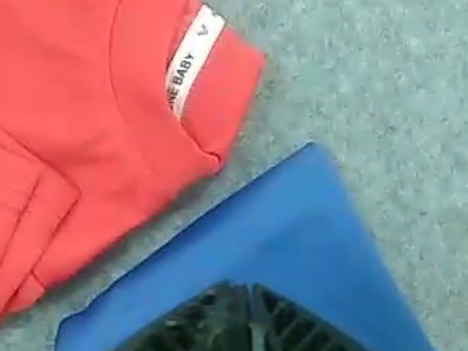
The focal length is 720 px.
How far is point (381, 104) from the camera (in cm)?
32.1
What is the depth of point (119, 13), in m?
0.250
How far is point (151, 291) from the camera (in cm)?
26.2
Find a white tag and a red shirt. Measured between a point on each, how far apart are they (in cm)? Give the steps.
White tag: at (207, 27), depth ≈ 25.9 cm
Red shirt: at (16, 83), depth ≈ 25.7 cm
Difference across the image ≈ 7.0 cm
Depth difference = 25.9 - 25.7 = 0.2 cm
Distance = √(difference across the image² + depth difference²) = √(7.0² + 0.2²) = 7.0 cm
